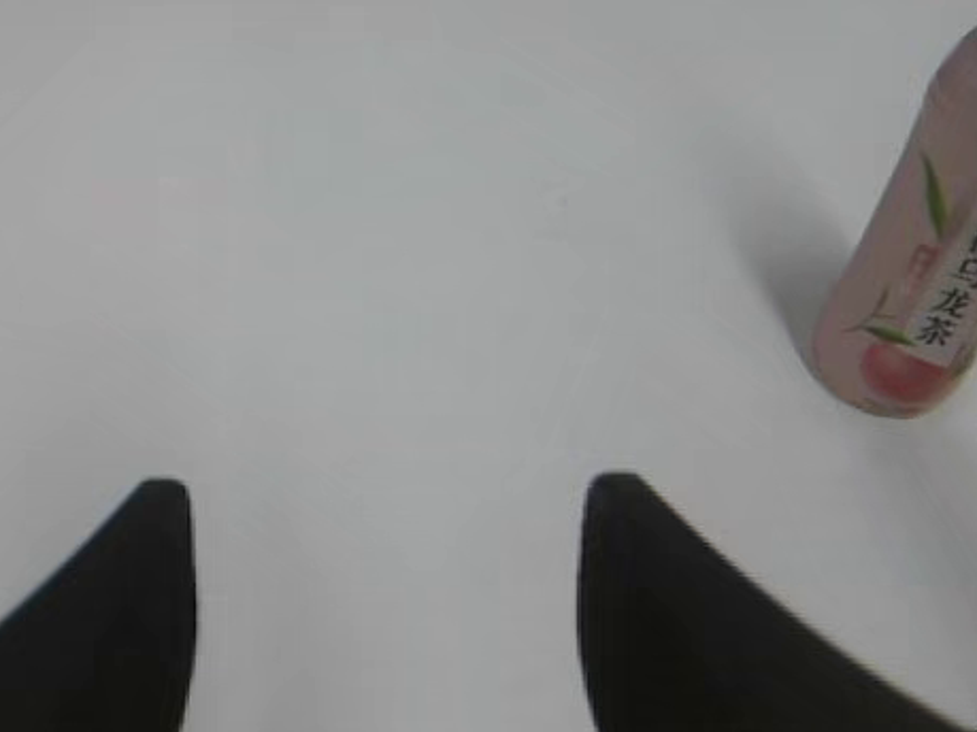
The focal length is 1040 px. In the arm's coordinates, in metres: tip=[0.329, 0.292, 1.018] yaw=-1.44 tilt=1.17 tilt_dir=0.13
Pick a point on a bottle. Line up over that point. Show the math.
Bottle: pixel (914, 301)
Where the gripper would land: below the picture
Offset right in the picture ≈ 0.213 m
Offset up in the picture ≈ 0.227 m
Picture right, in the arm's axes = (cos(yaw), sin(yaw)) = (cos(-1.44), sin(-1.44)) = (0.130, -0.991)
Picture up, in the arm's axes = (-sin(yaw), cos(yaw)) = (0.991, 0.130)
Move = offset right × picture right + offset up × picture up = 0.213 × (0.130, -0.991) + 0.227 × (0.991, 0.130) = (0.253, -0.182) m
Target = tip + move = (0.329, 0.292) + (0.253, -0.182) = (0.582, 0.110) m
Length of the move = √(0.253² + (-0.182)²) = 0.312 m
Already lined up (within 0.02 m)? 0.312 ≥ 0.02, so no
